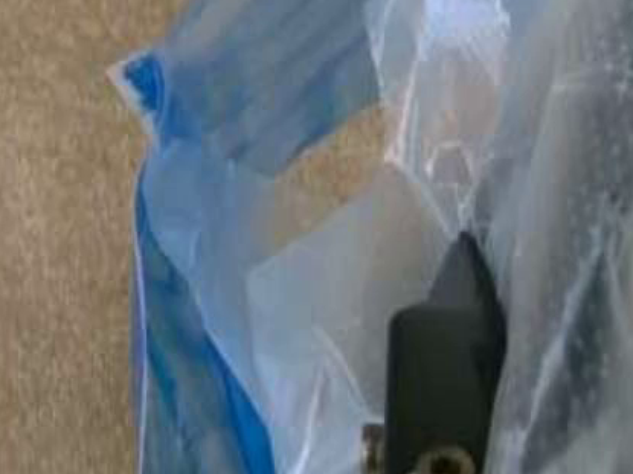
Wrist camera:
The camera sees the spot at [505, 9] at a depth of 14 cm.
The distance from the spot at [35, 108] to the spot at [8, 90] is 2 cm.
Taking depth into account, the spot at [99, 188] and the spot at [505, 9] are 38 cm apart.
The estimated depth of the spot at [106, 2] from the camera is 52 cm.
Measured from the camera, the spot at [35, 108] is 49 cm away.
